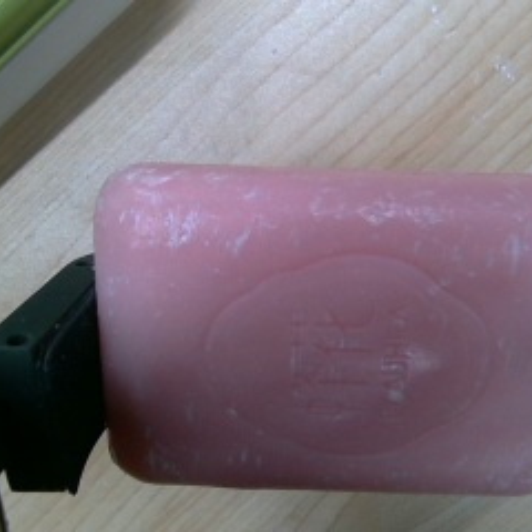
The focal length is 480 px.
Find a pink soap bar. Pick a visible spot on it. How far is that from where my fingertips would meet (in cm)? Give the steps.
Where the fingertips would meet: at (322, 298), depth ≈ 11.4 cm
Pink soap bar: at (349, 313), depth ≈ 7.0 cm
Ahead = object depth - fingertip depth = 7.0 - 11.4 = -4.4 cm
Right of the fingertips ≈ 0.0 cm
Down from the fingertips ≈ -0.1 cm
Distance = √(ahead² + right² + down²) = √((-4.4)² + 0.0² + (-0.1)²) = 4.4 cm
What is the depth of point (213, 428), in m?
0.076
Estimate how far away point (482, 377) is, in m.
0.073
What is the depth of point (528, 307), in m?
0.070
